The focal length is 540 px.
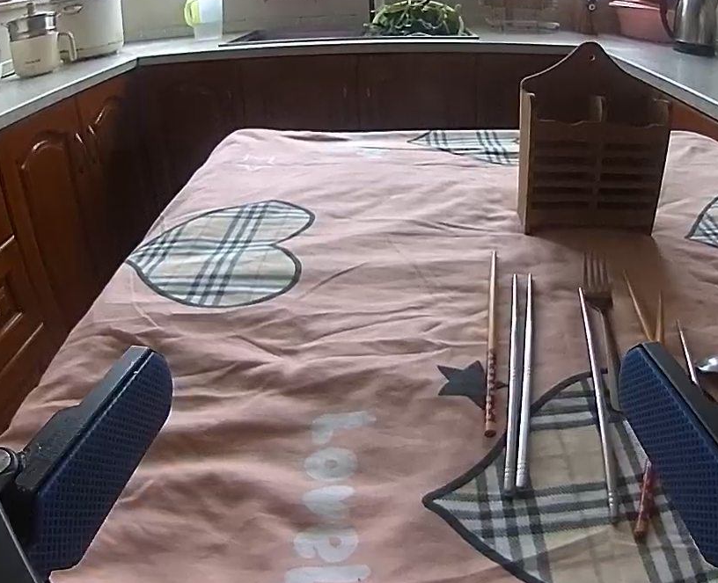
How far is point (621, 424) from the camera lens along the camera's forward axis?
303mm

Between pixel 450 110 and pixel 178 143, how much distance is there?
87.4 centimetres

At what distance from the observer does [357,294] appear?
435 mm

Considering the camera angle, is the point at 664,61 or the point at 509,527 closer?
the point at 509,527

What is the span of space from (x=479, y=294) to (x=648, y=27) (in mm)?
1659

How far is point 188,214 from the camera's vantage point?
57.7 cm

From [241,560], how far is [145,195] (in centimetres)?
165.0

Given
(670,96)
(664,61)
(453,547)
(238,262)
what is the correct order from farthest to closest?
(664,61), (670,96), (238,262), (453,547)

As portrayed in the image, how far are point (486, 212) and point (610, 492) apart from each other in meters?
0.359

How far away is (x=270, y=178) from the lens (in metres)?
0.663

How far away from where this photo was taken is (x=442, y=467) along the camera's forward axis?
0.290m

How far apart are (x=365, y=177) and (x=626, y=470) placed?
0.480 metres

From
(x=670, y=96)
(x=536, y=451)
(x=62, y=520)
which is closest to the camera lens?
(x=62, y=520)

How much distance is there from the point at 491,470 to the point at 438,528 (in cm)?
5.0

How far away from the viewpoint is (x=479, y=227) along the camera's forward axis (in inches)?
21.08

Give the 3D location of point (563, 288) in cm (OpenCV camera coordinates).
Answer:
(16.9, 0.2, 43.0)

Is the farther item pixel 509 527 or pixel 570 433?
pixel 570 433

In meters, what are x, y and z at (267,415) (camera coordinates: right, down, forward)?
(-0.056, 0.078, 0.329)

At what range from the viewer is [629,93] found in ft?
1.594

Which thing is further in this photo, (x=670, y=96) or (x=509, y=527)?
(x=670, y=96)

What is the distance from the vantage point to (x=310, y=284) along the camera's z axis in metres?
0.452

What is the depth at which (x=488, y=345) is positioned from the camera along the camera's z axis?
372 millimetres

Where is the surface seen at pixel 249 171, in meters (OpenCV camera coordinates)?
(-0.144, -0.154, 0.686)
